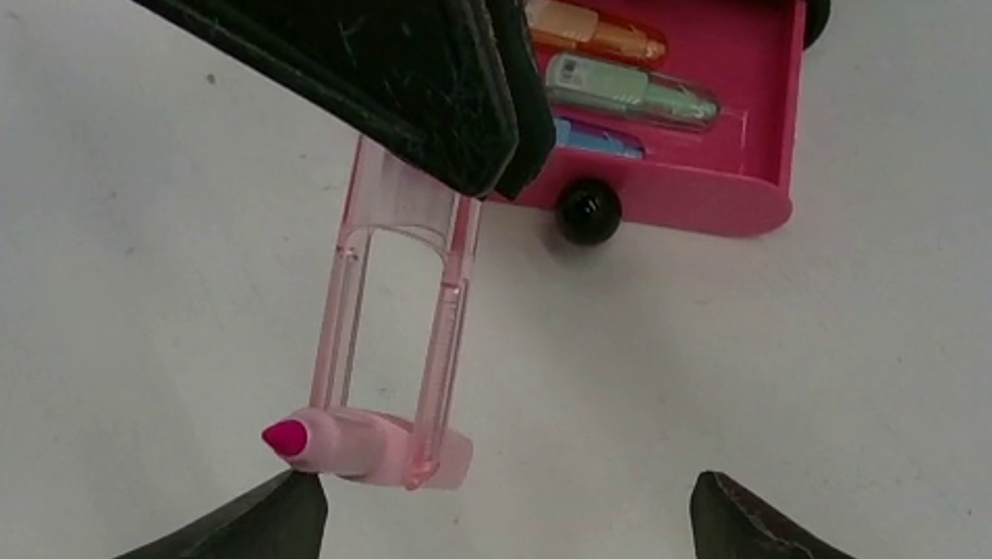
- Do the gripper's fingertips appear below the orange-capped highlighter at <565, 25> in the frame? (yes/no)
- Yes.
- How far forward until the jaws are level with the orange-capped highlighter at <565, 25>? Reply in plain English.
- About 12.4 inches, forward only.
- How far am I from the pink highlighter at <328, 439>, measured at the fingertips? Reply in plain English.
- My estimate: 1.4 inches.
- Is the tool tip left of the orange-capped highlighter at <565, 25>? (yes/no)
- Yes.
